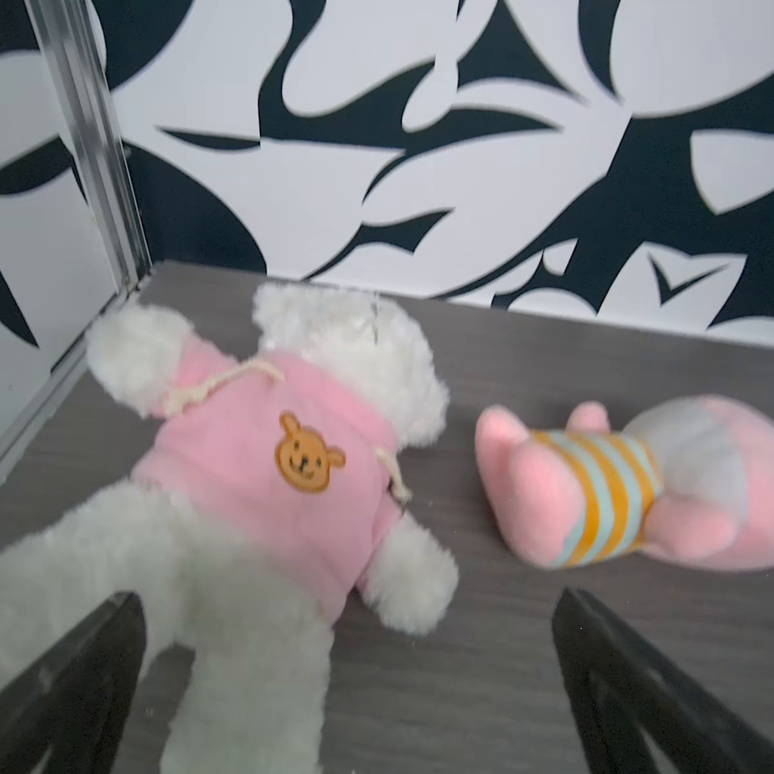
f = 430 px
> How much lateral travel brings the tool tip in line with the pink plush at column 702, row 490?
From here, 191 millimeters to the right.
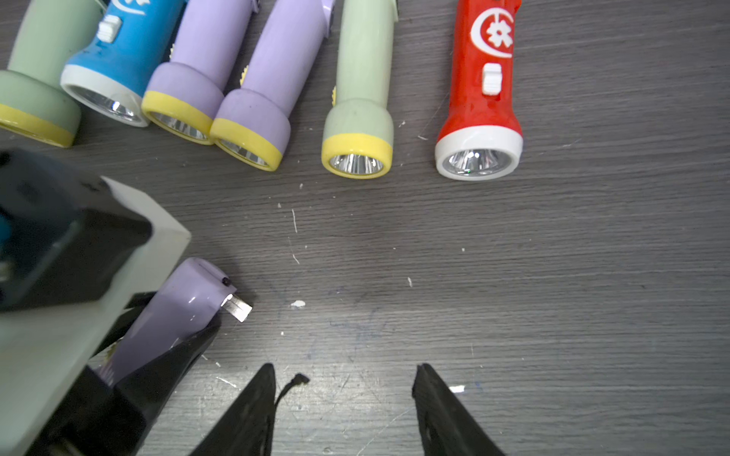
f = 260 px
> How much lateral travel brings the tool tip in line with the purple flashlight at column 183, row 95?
From here, 104 millimeters to the left.
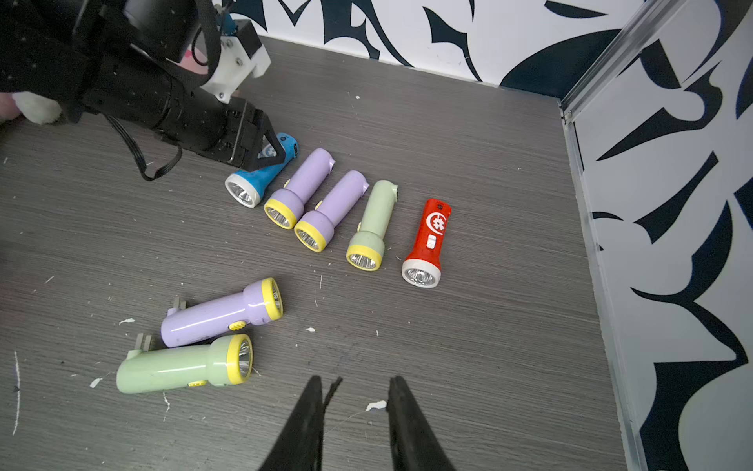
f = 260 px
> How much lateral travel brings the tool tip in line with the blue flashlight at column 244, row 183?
From here, 153 millimeters to the left.
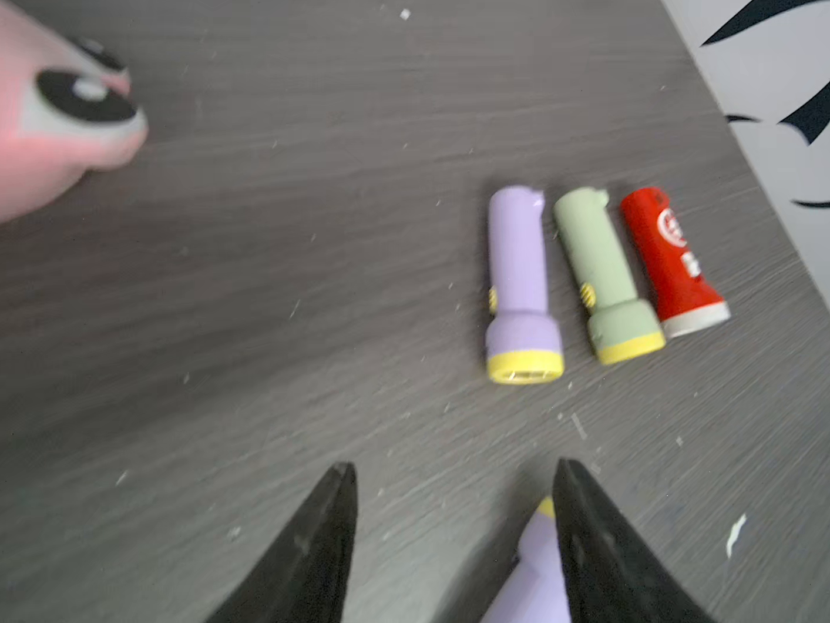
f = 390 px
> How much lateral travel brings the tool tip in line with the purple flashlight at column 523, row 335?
From here, 42 millimeters to the right.
